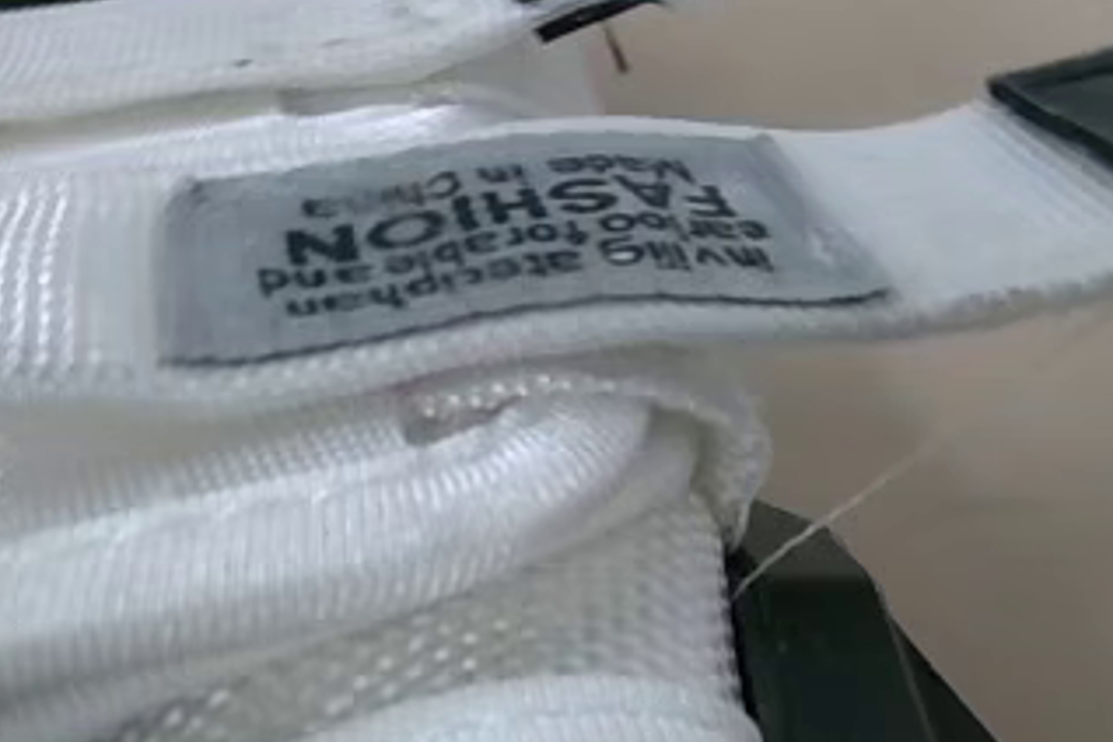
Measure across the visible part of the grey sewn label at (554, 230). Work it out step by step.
Actual size ≈ 3.6 cm
Endpoints: (158, 270), (813, 205)
Apparent size = sqrt((813 - 158)^2 + (270 - 205)^2) = 658 px
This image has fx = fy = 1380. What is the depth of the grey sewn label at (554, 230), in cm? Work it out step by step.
Distance = focal length * actual size / apparent size = 1380 * 3.6 / 658 = 7.6 cm
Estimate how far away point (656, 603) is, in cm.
6.7
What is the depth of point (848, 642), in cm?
7.0
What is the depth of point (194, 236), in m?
0.073
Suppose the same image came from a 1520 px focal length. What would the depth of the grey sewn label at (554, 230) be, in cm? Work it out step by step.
Distance = focal length * actual size / apparent size = 1520 * 3.6 / 658 = 8.3 cm
